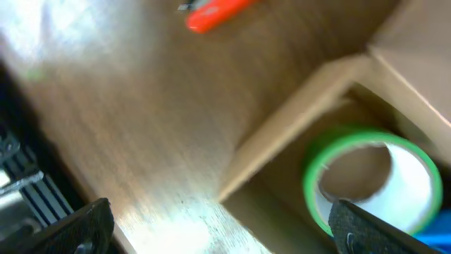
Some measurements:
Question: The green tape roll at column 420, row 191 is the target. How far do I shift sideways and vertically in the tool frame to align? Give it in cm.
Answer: right: 14.6 cm and down: 4.3 cm

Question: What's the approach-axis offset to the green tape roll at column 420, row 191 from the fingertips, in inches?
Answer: about 2.4 in

